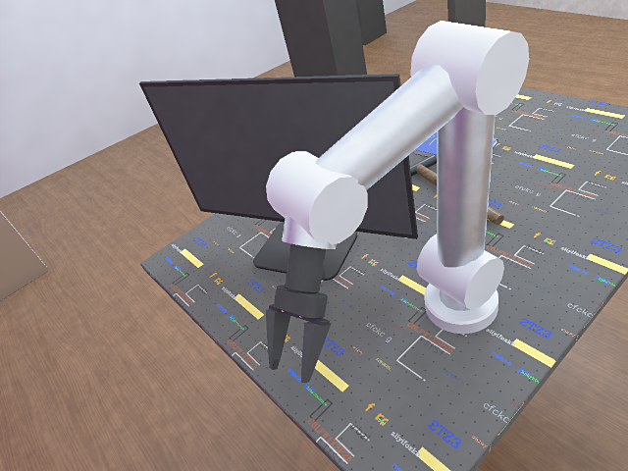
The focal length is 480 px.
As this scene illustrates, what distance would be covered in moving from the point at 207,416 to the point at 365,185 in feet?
4.681

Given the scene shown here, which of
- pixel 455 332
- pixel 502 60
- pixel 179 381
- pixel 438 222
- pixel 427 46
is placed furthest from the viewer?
pixel 179 381

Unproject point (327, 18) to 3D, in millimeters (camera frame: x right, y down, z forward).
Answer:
(67, -1092, 2407)

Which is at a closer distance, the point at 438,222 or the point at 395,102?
the point at 395,102

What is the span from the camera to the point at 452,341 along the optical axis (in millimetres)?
870

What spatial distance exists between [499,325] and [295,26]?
2.228 m

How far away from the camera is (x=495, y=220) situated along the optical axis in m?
1.053

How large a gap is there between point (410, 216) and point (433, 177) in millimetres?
321

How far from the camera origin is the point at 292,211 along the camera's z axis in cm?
65.5

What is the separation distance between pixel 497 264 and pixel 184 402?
56.91 inches

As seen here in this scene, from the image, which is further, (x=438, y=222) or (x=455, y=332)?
(x=455, y=332)

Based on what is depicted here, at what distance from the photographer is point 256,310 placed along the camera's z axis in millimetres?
1036

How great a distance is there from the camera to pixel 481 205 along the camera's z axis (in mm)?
734

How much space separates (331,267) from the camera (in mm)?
1070

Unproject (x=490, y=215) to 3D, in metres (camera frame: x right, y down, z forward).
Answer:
(0.391, -0.045, 1.065)

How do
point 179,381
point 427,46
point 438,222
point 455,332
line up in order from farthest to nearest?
point 179,381 > point 455,332 > point 438,222 > point 427,46

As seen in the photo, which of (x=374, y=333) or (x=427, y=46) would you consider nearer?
(x=427, y=46)

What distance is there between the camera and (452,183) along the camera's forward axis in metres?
0.713

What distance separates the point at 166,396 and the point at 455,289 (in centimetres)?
146.4

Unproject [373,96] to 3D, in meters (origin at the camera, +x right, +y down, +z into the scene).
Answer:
(0.098, -0.228, 0.788)

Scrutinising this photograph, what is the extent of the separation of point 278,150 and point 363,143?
0.358m

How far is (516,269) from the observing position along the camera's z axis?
3.154 ft

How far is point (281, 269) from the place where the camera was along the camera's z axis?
110.2cm
